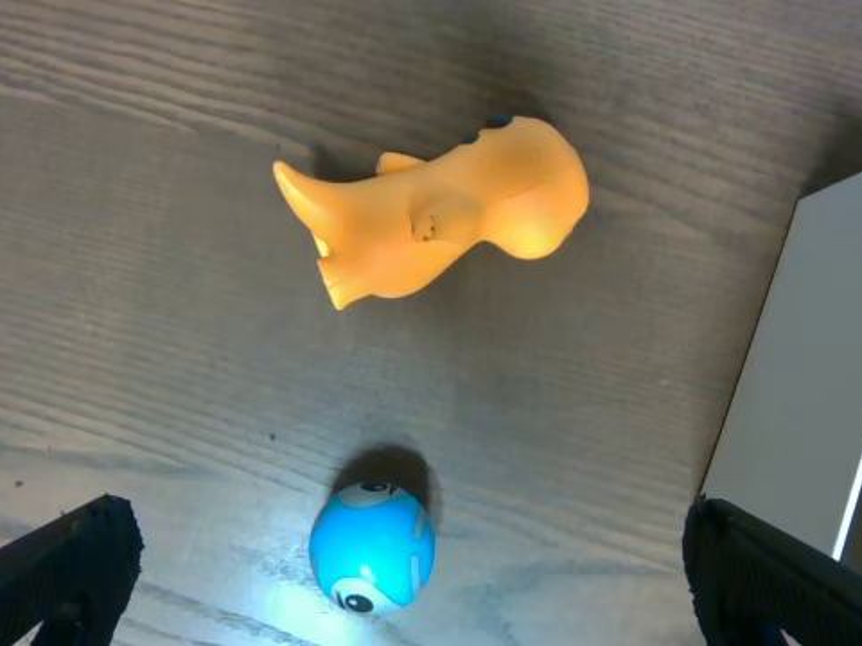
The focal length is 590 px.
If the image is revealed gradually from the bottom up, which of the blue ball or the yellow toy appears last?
the yellow toy
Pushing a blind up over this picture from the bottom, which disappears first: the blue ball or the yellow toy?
the blue ball
